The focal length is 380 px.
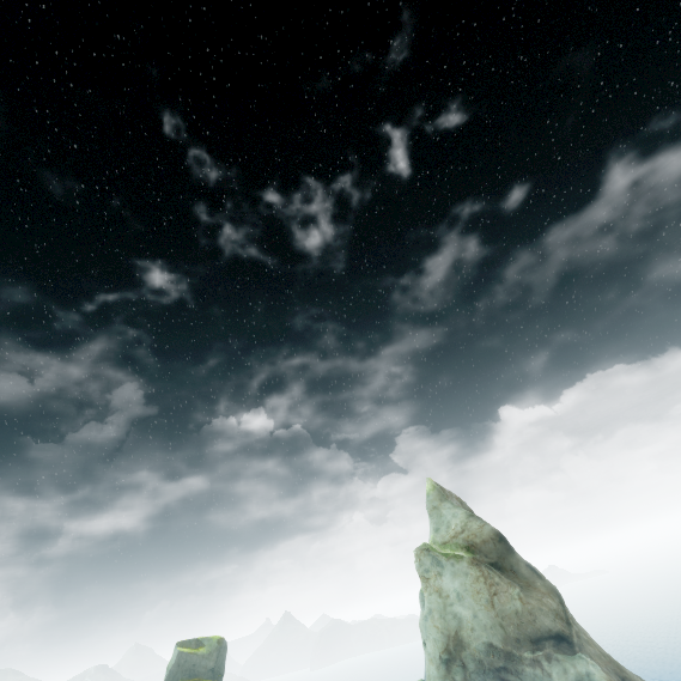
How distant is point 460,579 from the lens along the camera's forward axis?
109 ft

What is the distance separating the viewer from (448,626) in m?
31.0

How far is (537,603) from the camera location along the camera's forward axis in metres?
30.8

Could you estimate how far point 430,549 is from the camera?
35858 mm

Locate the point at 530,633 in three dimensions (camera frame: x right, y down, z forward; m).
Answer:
(15.32, 25.18, 29.37)

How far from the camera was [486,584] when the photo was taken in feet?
106

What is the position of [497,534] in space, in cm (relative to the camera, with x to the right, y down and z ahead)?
(1506, 2052, 3556)

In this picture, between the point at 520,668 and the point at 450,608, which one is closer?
the point at 520,668

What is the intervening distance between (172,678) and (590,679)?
4778 cm

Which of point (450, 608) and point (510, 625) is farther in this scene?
point (450, 608)

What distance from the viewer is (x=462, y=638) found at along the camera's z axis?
99.5ft

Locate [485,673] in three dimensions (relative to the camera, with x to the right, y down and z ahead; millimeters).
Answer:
(11463, 27843, 28684)

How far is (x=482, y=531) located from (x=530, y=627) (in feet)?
25.8

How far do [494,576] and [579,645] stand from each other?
7.12 metres

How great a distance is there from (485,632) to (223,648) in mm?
37941

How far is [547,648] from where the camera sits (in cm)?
2871

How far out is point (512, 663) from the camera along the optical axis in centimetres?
2839

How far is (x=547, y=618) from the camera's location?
3017 cm

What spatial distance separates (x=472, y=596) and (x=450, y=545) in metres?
4.65

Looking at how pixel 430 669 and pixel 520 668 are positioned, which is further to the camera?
pixel 430 669

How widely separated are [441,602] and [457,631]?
2.39m
